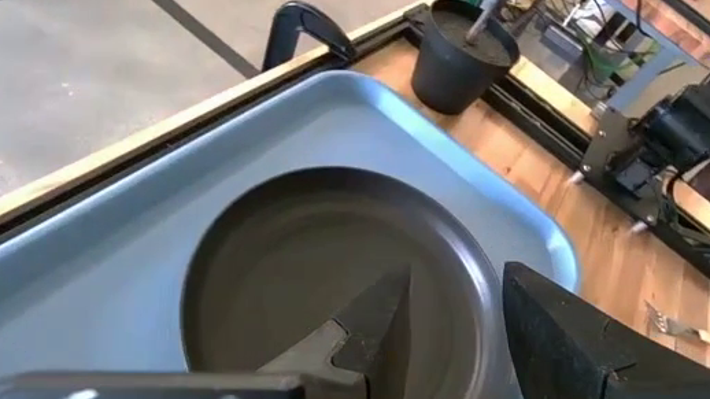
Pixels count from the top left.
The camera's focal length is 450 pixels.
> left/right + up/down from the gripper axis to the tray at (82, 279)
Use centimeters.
23.8 to the left, 9.0 down
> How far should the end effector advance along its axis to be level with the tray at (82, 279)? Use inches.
6.4
